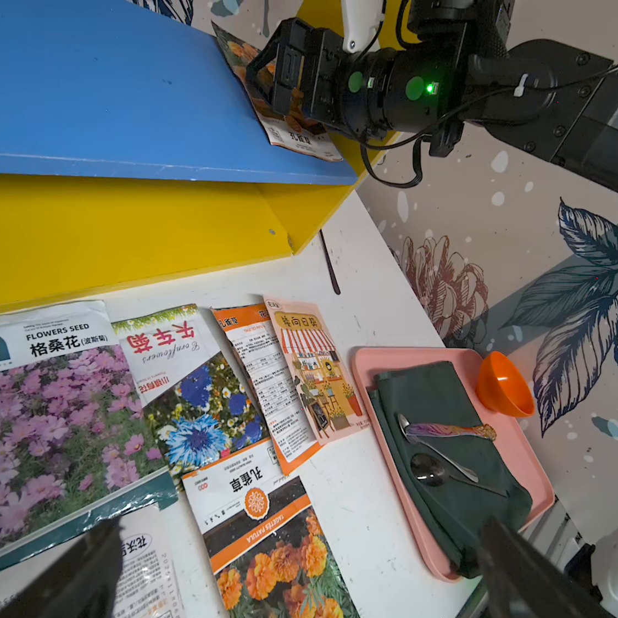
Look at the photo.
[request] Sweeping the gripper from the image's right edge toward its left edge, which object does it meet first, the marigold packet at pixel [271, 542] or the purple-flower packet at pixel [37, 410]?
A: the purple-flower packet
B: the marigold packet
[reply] B: the marigold packet
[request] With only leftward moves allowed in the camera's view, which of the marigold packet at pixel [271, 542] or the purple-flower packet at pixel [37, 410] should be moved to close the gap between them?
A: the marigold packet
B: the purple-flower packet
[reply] A: the marigold packet
